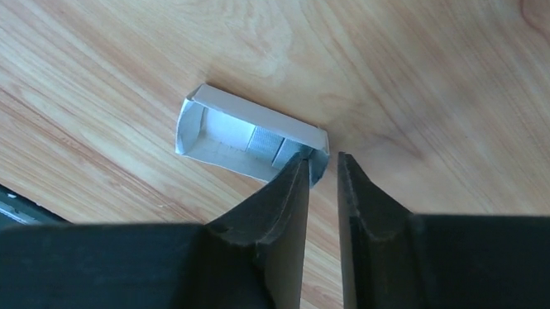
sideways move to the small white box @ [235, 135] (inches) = 1.2 to the left
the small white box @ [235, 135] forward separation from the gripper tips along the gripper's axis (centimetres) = 0.9
